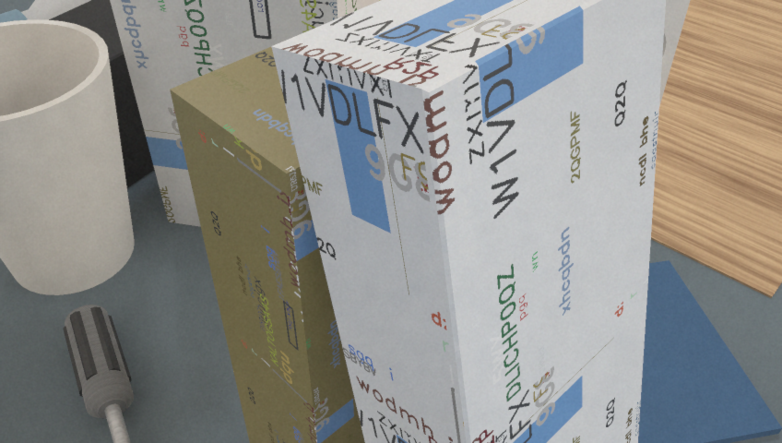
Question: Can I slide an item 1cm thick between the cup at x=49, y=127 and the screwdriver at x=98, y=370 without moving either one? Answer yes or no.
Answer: Yes

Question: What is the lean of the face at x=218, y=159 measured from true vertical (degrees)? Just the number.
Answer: 0

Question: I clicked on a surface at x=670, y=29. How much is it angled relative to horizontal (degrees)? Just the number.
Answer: 90

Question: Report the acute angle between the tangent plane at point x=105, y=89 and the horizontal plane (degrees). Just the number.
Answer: 83

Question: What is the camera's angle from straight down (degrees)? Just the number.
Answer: 48

